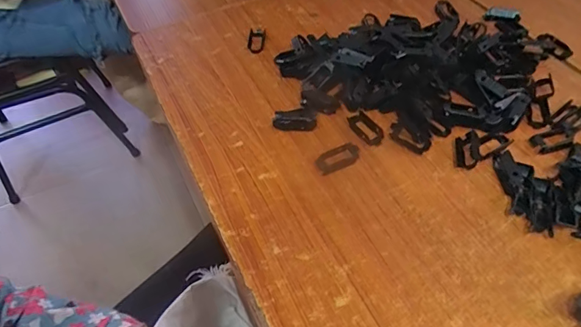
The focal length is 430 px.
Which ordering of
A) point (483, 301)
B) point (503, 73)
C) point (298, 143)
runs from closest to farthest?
point (483, 301) → point (298, 143) → point (503, 73)

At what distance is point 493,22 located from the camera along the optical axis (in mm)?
634

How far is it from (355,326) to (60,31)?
2.931 feet

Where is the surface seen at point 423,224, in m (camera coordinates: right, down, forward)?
(0.133, 0.062, 0.429)

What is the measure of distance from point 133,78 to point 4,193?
48.3 cm

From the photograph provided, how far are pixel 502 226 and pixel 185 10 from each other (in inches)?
22.15

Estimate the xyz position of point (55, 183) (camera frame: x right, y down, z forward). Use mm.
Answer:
(-688, 60, 1251)

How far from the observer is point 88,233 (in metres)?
1.261

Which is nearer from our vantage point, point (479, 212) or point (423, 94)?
point (479, 212)

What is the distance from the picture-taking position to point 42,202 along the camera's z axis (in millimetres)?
1240

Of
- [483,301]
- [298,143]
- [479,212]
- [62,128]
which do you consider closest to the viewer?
[483,301]

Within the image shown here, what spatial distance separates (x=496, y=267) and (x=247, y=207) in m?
0.246

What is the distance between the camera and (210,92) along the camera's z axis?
1.845 feet

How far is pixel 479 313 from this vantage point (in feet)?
1.213

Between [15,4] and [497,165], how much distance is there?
101.9 centimetres

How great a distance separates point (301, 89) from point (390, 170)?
15.9 cm

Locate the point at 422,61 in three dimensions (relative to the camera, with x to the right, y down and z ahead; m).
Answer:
(0.171, -0.132, 0.551)

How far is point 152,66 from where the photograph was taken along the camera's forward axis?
1.973 feet

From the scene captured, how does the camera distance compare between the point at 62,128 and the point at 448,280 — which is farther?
the point at 62,128

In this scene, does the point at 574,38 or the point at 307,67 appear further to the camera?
the point at 574,38

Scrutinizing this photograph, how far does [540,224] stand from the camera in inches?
16.26

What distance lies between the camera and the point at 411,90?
523 mm

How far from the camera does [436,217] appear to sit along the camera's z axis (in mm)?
433
